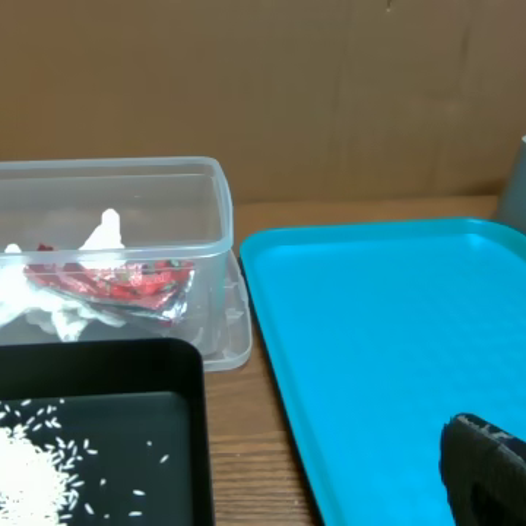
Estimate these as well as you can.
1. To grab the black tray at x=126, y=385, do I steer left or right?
Left
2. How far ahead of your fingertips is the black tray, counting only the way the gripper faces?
18.5 cm
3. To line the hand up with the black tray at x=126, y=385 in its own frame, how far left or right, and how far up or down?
Left: 6.3 cm / down: 14.5 cm
